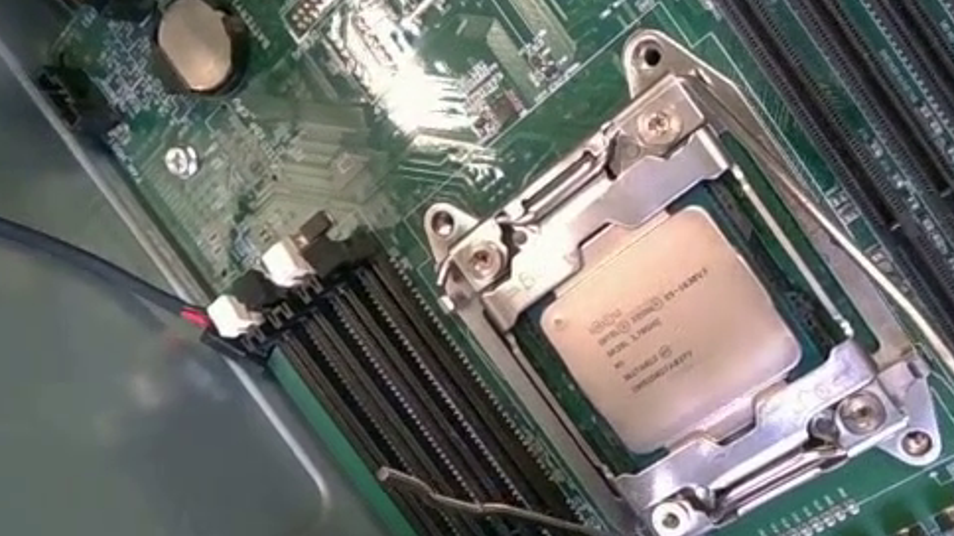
In this photo, the way the cpu must go, left or right, to reach the coin cell battery is left.
The answer for where the thin retention lever is vertically in the image relative to the cpu is down.
To place the thin retention lever at the cpu, the robot would have to move it horizontally to the right in the image.
